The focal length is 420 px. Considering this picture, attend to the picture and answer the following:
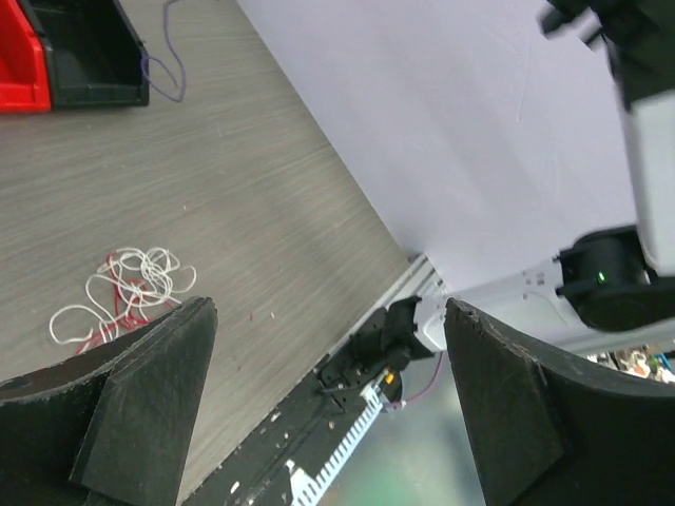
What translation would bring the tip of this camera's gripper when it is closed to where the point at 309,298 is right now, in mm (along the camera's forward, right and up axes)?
(504, -42, -50)

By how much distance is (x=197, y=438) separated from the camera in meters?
0.468

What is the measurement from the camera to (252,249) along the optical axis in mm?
618

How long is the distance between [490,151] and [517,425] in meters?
0.714

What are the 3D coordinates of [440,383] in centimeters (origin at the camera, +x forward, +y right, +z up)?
(77.4, 19.1, -24.0)

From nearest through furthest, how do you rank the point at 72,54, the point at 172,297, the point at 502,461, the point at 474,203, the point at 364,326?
the point at 502,461
the point at 172,297
the point at 72,54
the point at 364,326
the point at 474,203

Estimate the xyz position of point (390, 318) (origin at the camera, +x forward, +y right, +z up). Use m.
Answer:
(0.593, 0.075, -0.091)

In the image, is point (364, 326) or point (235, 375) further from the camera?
point (364, 326)

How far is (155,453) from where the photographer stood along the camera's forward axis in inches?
3.90

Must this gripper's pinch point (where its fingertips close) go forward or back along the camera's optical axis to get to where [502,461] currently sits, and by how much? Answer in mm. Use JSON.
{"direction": "back", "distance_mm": 50}

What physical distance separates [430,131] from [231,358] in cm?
53.7

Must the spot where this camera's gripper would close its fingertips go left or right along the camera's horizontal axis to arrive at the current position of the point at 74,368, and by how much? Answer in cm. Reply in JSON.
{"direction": "left", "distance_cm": 5.0}

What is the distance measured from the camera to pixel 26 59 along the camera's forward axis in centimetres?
45.2

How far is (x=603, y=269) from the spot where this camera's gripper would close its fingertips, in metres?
0.363

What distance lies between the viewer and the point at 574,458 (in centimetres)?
7.0

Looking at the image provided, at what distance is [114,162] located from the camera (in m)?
0.530

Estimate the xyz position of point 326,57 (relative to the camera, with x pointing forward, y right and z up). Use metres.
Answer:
(0.824, -0.024, 0.396)

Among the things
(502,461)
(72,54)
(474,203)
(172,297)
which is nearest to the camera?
(502,461)

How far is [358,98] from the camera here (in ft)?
2.704

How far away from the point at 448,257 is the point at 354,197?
0.238m

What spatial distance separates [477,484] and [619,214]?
1.711 ft

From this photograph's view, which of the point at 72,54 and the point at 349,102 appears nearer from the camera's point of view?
the point at 72,54

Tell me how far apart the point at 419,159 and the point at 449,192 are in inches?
3.44

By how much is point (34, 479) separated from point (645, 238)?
432mm

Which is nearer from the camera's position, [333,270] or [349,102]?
[333,270]

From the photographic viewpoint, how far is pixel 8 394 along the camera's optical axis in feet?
0.209

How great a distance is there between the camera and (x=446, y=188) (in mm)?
806
